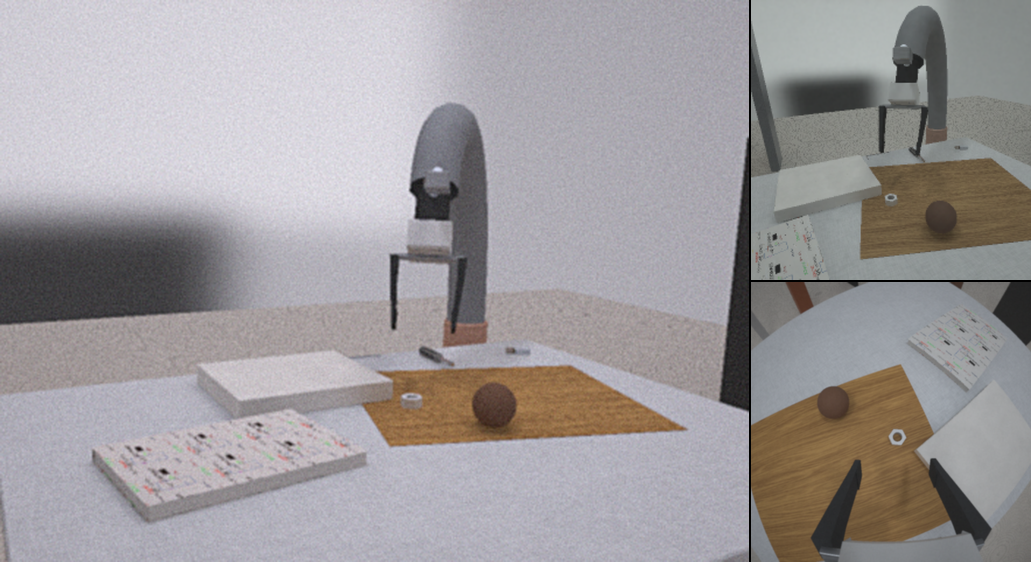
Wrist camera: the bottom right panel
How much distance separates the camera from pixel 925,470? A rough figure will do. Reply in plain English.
The estimated depth of pixel 925,470 from the camera is 28 cm.
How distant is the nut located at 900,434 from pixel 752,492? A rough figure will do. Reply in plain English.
The real-world distance between pixel 752,492 and the nut located at 900,434 is approximately 34 cm.
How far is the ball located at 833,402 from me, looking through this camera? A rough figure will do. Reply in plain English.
From where the picture was taken, the ball located at 833,402 is about 25 cm away.
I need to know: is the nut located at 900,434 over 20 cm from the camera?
Yes
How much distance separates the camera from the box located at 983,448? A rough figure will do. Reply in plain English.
Along the camera's viewing axis, the box located at 983,448 is 26 cm out.
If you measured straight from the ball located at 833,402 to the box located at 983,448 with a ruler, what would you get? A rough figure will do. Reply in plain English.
The actual distance between the ball located at 833,402 and the box located at 983,448 is close to 27 cm.
